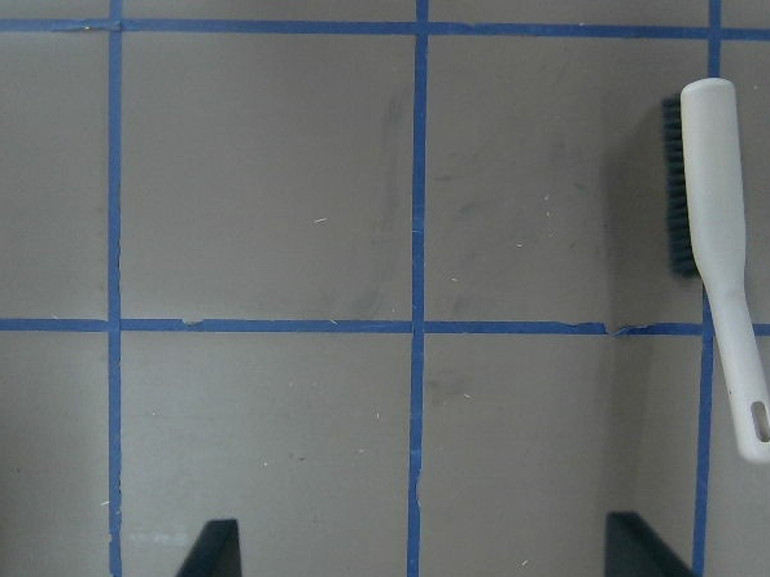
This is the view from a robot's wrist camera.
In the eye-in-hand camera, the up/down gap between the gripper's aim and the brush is 10.5cm up.
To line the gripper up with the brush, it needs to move 22.4cm to the right.
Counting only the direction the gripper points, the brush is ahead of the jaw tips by 28.6cm.
